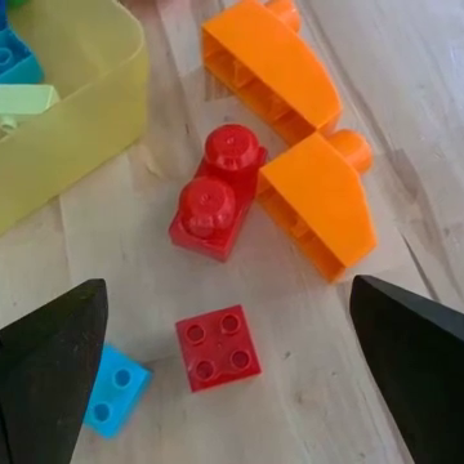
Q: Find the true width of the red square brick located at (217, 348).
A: It measures about 1.2 inches.
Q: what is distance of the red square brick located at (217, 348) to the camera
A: About 7.3 inches.
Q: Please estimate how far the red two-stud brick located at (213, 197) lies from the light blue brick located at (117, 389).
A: Around 3.7 inches, point to point.
